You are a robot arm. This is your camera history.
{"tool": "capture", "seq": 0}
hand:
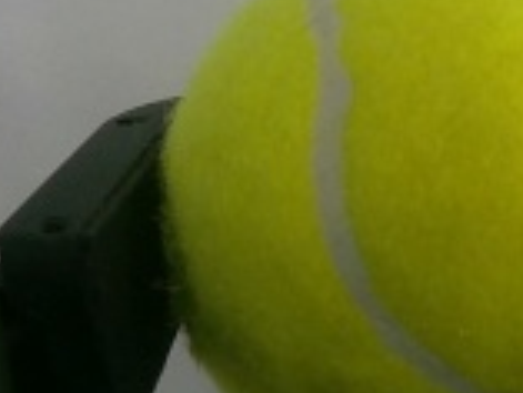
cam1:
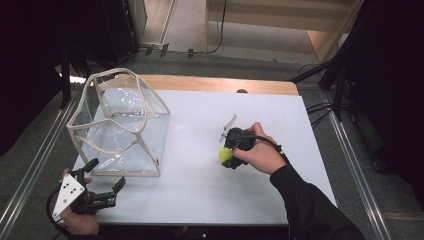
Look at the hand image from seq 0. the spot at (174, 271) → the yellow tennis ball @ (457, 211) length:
36 mm.
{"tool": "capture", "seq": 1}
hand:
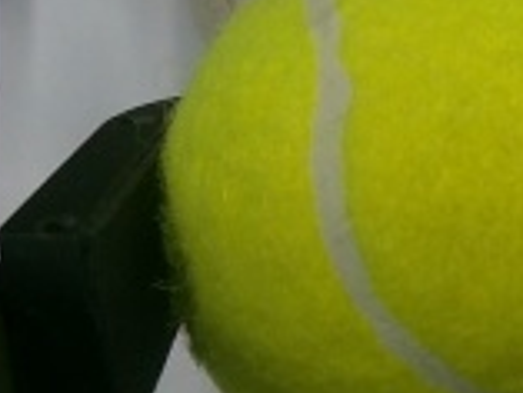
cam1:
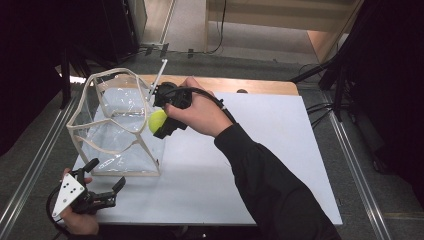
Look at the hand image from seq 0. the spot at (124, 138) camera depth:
97 mm.
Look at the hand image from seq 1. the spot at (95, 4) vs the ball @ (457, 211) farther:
The spot at (95, 4).
